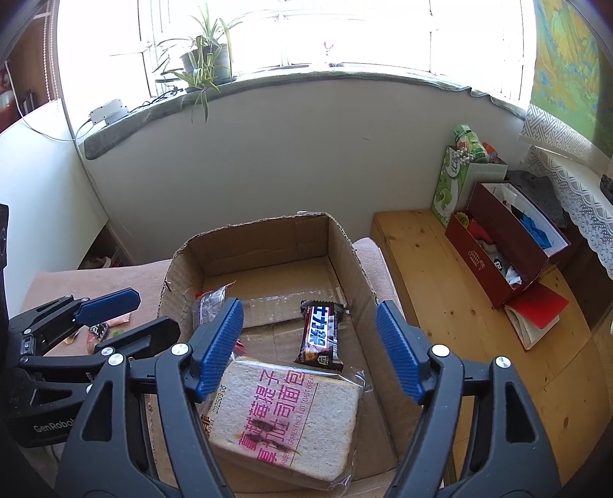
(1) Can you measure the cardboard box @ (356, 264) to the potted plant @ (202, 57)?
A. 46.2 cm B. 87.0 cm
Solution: A
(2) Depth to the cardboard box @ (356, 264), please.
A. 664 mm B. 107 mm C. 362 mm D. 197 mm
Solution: D
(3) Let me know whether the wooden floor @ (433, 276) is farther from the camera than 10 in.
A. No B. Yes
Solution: B
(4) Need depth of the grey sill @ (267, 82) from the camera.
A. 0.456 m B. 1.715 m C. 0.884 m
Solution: A
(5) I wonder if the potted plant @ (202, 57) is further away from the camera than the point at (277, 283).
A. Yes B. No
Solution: A
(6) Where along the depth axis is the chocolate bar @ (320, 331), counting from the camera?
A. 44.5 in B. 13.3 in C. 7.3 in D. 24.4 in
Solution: C
